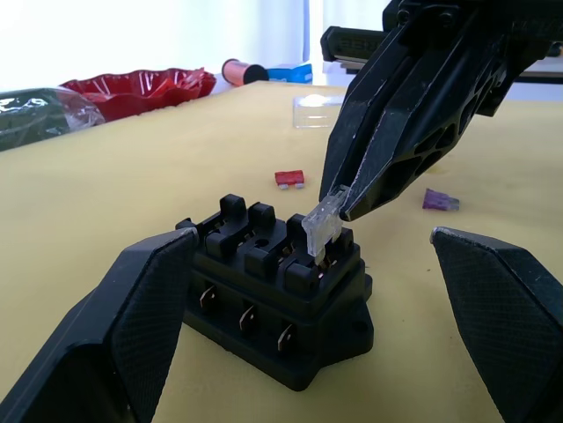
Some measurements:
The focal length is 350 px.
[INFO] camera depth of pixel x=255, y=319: 0.115 m.
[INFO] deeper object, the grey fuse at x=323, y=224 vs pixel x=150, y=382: The grey fuse at x=323, y=224.
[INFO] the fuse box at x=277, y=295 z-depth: 0.106 m.
